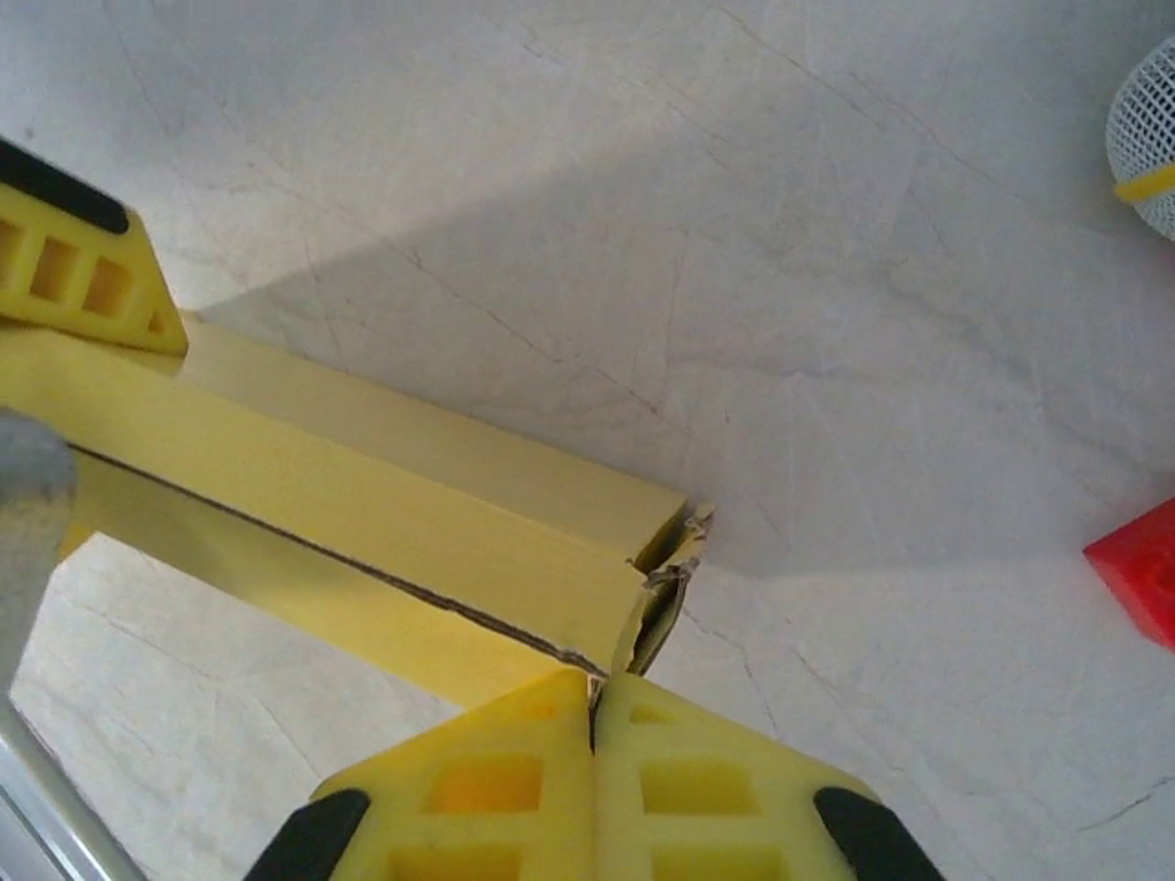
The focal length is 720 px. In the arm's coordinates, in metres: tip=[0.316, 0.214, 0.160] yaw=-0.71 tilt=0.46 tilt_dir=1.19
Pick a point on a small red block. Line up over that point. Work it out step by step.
Small red block: at (1131, 558)
Spot straight below the gripper: (659, 538)
Error right in the image ≈ 0.130 m
Error up in the image ≈ -0.001 m
Image right, in the arm's axes = (cos(yaw), sin(yaw)) = (cos(-0.71), sin(-0.71)) = (0.758, -0.652)
Image up, in the arm's axes = (-sin(yaw), cos(yaw)) = (0.652, 0.758)
Move = error right × image right + error up × image up = 0.130 × (0.758, -0.652) + (-0.001) × (0.652, 0.758) = (0.098, -0.086) m
New position = tip + move = (0.316, 0.214) + (0.098, -0.086) = (0.414, 0.128) m
Distance to move = √(0.098² + (-0.086)²) = 0.130 m
Lined up to begin with (within 0.02 m)? 0.130 ≥ 0.02, so no
